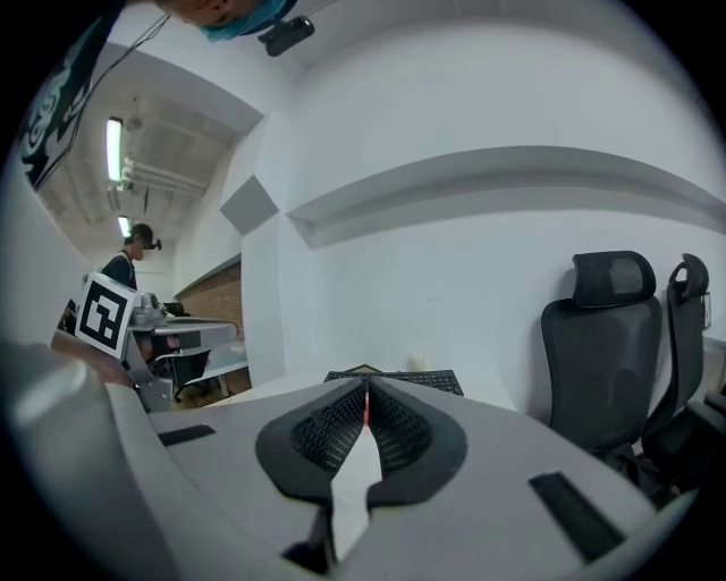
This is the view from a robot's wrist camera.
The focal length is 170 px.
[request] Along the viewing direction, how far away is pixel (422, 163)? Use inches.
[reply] 18.9 in
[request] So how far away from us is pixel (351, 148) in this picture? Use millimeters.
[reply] 574 mm
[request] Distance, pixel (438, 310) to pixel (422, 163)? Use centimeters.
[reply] 51.9 cm
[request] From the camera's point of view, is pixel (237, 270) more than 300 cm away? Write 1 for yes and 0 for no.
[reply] 0
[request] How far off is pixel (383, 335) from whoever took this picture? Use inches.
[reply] 27.7 in
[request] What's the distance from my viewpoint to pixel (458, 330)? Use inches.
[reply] 22.5 in
